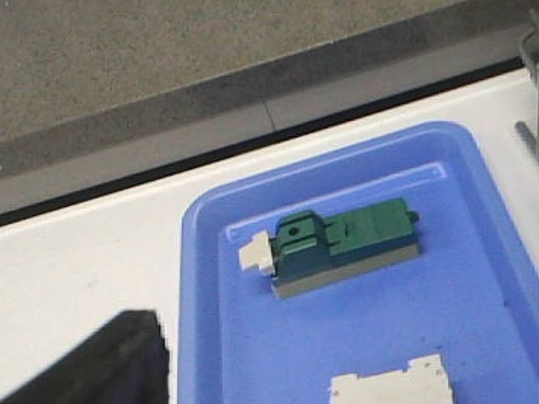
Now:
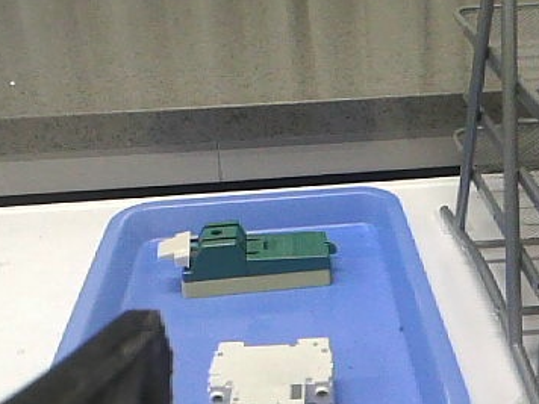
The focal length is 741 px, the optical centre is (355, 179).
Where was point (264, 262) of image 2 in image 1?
[349, 252]
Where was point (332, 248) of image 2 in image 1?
[414, 217]
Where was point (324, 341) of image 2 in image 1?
[436, 358]
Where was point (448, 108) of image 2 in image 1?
[504, 4]
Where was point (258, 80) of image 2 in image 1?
[286, 11]
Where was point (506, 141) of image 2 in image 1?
out of view
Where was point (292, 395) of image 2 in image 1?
out of view
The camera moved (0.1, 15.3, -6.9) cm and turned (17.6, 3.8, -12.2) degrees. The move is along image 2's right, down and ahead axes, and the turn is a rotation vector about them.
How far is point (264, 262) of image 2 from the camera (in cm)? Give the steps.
In image 1: (349, 252)
Lens distortion: small
Corrected for the turn = (349, 252) rotated by (-17.6, -3.8, 12.2) degrees = (255, 487)
Disparity in y = 487 - 262 = 225 px
Pixels from centre = 487 - 179 = 308 px
Depth = (focal length * move down - pixels from centre * move ahead) / disparity = (741 * 15.3 - 308 * (-6.9)) / 225 = (11337.3 - (-2125.2)) / 225 = 13462.5 / 225 = 59.8 cm
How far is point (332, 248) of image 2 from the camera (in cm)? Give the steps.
In image 1: (414, 217)
Lens distortion: small
Corrected for the turn = (414, 217) rotated by (-17.6, -3.8, 12.2) degrees = (332, 462)
Disparity in y = 462 - 248 = 214 px
Pixels from centre = 462 - 179 = 283 px
Depth = (focal length * move down - pixels from centre * move ahead) / disparity = (741 * 15.3 - 283 * (-6.9)) / 214 = (11337.3 - (-1952.7)) / 214 = 13290 / 214 = 62.1 cm
